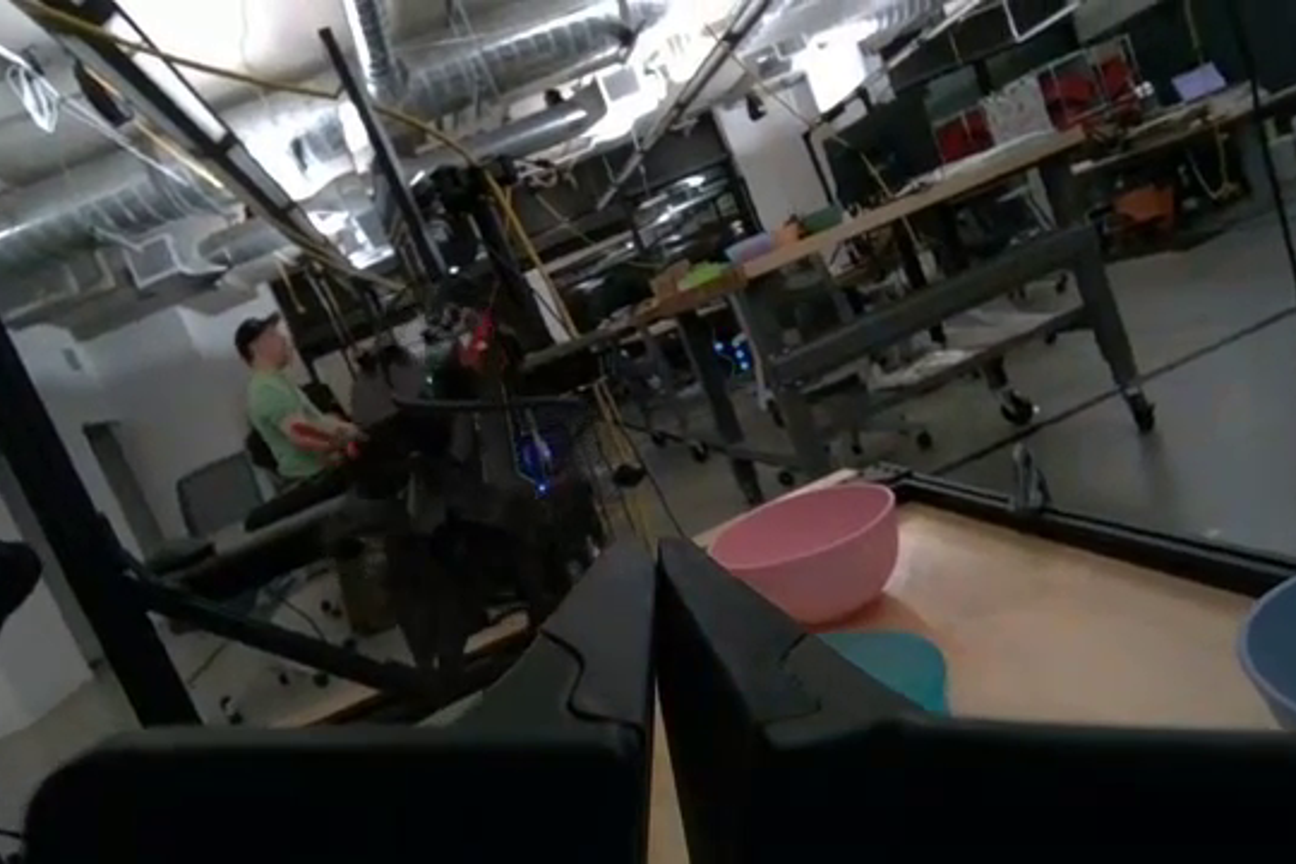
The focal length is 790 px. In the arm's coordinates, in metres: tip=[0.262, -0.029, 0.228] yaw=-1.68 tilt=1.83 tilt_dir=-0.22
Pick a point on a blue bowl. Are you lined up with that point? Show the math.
Blue bowl: at (1282, 646)
Where the gripper would land if it went straight down: below the image
Error right in the image ~ 0.213 m
Error up in the image ~ 0.180 m
Image right, in the arm's axes = (cos(yaw), sin(yaw)) = (cos(-1.68), sin(-1.68)) = (-0.109, -0.994)
Image up, in the arm's axes = (-sin(yaw), cos(yaw)) = (0.994, -0.109)
Move = error right * image right + error up * image up = 0.213 * (-0.109, -0.994) + 0.180 * (0.994, -0.109) = (0.156, -0.231) m
Goal = tip + move = (0.262, -0.029) + (0.156, -0.231) = (0.418, -0.260) m
Distance to move = sqrt(0.156**2 + (-0.231)**2) = 0.279 m
Lined up (within 0.02 m)? 0.279 >= 0.02, so no
